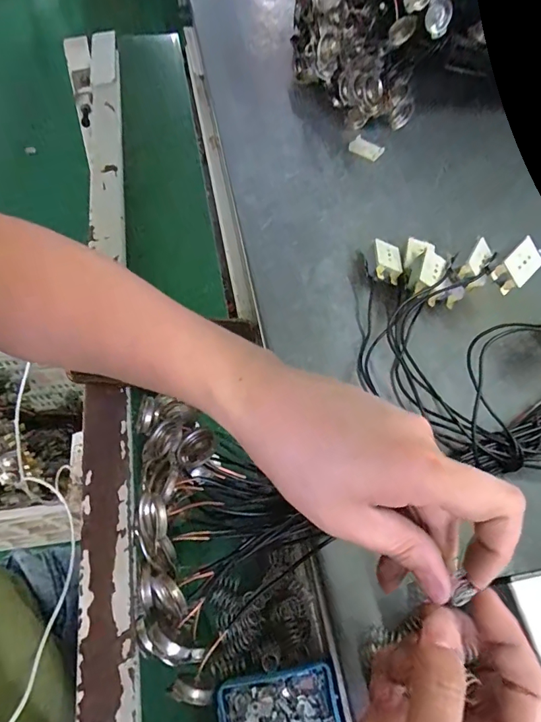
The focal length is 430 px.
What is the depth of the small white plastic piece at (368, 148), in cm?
54.3
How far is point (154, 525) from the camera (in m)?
0.222
